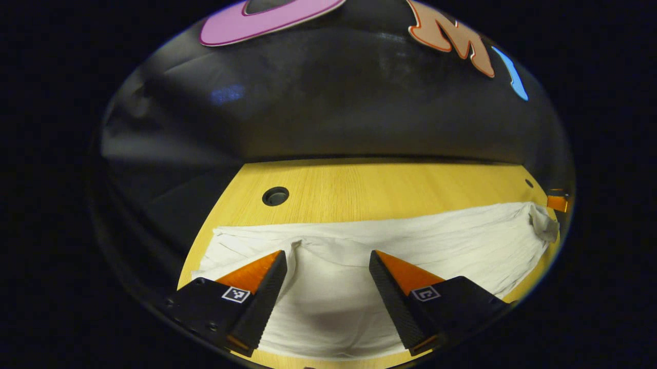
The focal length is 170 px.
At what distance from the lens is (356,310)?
0.150 m

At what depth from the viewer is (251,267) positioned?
110 mm

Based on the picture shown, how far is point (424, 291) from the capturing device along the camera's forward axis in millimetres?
65
